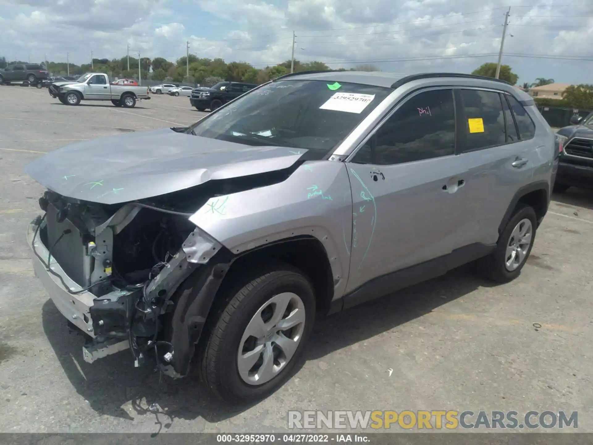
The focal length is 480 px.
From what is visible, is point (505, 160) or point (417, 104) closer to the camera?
point (417, 104)

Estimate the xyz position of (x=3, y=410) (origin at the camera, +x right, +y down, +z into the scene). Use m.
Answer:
(-1.62, 1.04, 2.66)

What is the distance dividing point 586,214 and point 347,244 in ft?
22.6

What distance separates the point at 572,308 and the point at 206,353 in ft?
11.8

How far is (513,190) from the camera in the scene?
439 cm

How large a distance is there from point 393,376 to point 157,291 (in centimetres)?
172

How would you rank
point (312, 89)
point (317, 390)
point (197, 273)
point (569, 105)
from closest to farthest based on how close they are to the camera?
point (197, 273) → point (317, 390) → point (312, 89) → point (569, 105)

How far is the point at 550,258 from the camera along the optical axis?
5809 millimetres

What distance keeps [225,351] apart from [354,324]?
158 cm

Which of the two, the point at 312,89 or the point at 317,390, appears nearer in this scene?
the point at 317,390

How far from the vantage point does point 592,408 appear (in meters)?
3.08

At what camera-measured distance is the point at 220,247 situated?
240 cm

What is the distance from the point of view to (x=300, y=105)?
3641 mm

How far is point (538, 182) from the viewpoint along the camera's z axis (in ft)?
15.5

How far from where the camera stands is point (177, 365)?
2.47 m

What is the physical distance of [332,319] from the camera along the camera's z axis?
395 cm

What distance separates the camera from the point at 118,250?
276 centimetres

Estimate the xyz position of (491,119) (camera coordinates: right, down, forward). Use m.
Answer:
(1.72, -0.91, 4.26)

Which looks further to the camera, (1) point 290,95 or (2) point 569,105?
(2) point 569,105

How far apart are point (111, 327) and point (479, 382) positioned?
2.38 metres

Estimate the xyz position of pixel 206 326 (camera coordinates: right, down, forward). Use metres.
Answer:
(-0.48, 0.55, 2.56)

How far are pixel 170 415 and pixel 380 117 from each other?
2272 millimetres

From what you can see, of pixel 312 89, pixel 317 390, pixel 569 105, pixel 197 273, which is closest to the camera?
pixel 197 273
